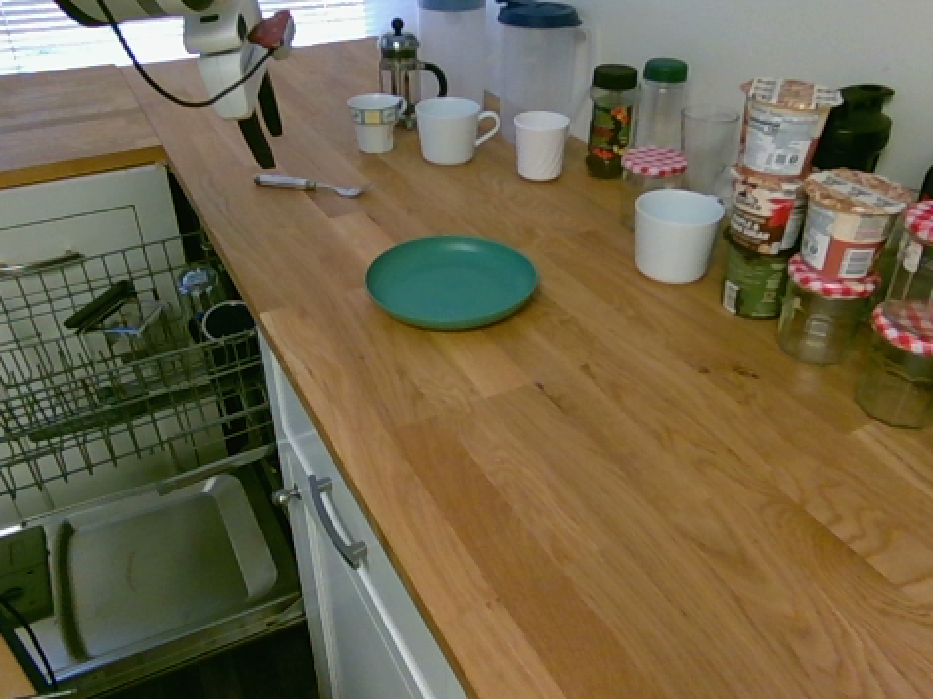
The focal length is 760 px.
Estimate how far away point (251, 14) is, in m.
0.884
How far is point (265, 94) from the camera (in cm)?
102.4
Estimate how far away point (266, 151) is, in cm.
98.0
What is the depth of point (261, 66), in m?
0.965
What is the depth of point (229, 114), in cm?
89.1
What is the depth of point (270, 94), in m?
1.025
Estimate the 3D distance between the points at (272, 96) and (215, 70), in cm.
16.8
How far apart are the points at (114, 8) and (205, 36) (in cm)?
9.5
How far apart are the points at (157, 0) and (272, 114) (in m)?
0.280
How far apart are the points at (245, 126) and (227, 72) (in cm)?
9.2
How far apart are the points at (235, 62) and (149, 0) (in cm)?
11.1
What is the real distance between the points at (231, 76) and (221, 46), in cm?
3.3
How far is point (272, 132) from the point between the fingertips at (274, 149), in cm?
4.1
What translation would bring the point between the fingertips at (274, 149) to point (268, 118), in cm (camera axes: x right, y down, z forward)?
-1.1, -4.6, 1.1
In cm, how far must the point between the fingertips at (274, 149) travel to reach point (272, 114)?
5.1
